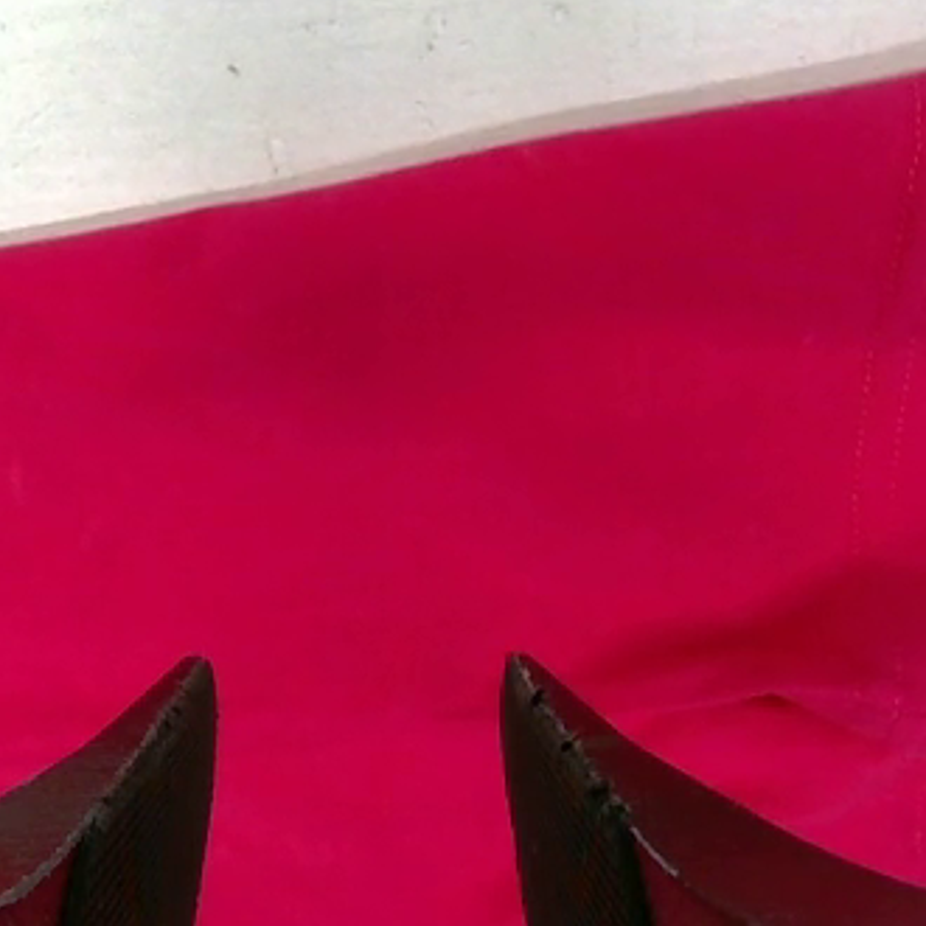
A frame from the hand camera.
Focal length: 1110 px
what's the side-to-side gap from the fingers to the red fabric at [663, 408]
Answer in cm. No need to be exact. Don't use digits.
right by six centimetres
how much further forward from the gripper tips to the red fabric at [663, 408]
Answer in cm. No need to be exact. Don't use digits.
seven centimetres
